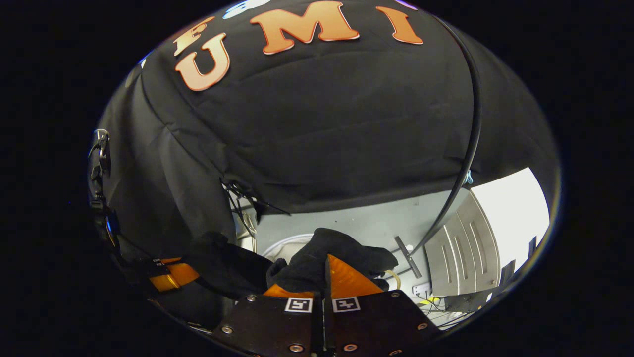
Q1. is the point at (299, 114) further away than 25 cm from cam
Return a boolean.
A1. True

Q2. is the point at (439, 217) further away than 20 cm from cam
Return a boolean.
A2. True

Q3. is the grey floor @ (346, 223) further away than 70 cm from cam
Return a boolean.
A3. True

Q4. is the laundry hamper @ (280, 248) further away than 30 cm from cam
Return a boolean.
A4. True

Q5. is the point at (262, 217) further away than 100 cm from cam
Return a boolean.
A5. True

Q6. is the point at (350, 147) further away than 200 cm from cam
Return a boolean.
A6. False

